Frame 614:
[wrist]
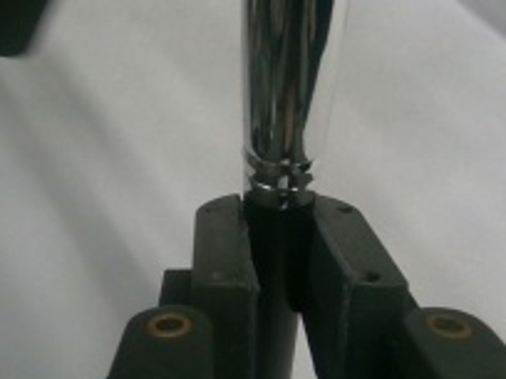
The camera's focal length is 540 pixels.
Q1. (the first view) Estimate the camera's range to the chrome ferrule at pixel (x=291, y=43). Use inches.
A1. The depth is 3.0 in.

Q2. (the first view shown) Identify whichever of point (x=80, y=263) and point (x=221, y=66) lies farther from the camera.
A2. Point (x=221, y=66) is farther.

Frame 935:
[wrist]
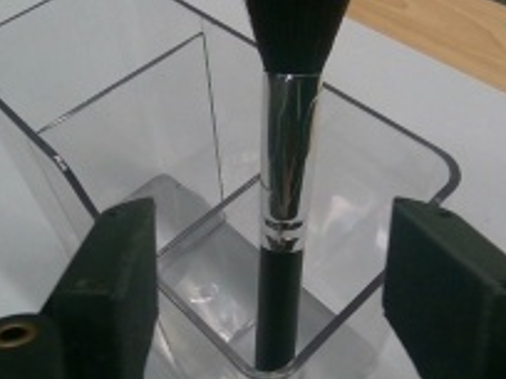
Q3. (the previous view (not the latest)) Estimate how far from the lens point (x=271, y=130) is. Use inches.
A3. Somewhere near 3.3 in.

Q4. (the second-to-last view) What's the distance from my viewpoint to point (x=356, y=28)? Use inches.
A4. Roughly 9.2 in from the viewpoint.

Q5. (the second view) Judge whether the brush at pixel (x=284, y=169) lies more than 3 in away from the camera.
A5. Yep.

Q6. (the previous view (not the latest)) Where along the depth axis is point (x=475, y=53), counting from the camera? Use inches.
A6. Point (x=475, y=53) sits about 9.0 in away.

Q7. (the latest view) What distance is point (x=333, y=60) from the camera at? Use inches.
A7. It's about 11.9 in away.

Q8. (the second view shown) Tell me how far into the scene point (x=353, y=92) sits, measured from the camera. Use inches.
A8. Around 11.2 in.

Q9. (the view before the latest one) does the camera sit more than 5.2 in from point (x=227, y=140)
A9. Yep.

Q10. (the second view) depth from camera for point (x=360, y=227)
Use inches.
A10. 6.4 in, roughly.

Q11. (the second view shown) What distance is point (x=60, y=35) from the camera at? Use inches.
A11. That's 6.7 in.

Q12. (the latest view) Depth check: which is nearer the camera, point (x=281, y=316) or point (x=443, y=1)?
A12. Point (x=281, y=316) is the nearer one.

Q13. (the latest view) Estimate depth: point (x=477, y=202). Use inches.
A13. 9.3 in or so.

